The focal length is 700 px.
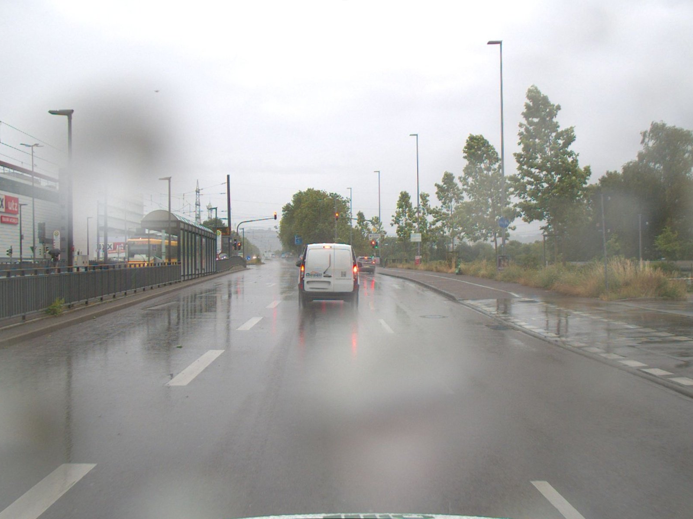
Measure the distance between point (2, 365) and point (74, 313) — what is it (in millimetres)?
6831

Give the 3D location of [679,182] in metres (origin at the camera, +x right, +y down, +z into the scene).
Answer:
(33.82, -7.44, 71.24)

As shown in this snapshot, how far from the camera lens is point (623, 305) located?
21.7 meters

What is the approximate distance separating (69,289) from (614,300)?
612 inches

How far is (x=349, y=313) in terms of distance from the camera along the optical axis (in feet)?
63.1

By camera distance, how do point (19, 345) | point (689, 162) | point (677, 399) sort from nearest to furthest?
point (677, 399), point (19, 345), point (689, 162)

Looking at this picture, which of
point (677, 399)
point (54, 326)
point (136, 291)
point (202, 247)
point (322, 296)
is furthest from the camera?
point (202, 247)

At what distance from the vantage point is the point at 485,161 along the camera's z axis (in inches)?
1726

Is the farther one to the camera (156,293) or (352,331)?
(156,293)

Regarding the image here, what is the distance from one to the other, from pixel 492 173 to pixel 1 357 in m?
37.3

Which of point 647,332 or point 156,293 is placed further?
point 156,293

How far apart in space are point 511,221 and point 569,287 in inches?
516

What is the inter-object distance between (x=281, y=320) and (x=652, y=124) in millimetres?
69646

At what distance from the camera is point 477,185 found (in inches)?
1798

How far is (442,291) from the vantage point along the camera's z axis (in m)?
29.1

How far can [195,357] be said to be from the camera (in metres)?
10.4

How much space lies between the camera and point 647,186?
238 feet

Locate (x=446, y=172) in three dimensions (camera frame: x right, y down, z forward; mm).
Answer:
(8201, -6797, 57539)

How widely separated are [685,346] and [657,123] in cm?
7110

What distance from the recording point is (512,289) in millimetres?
27081

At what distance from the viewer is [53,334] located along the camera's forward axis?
13.1 metres

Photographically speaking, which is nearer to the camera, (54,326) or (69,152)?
(54,326)

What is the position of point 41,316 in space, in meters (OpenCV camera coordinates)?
(-6.40, 1.14, 14.66)
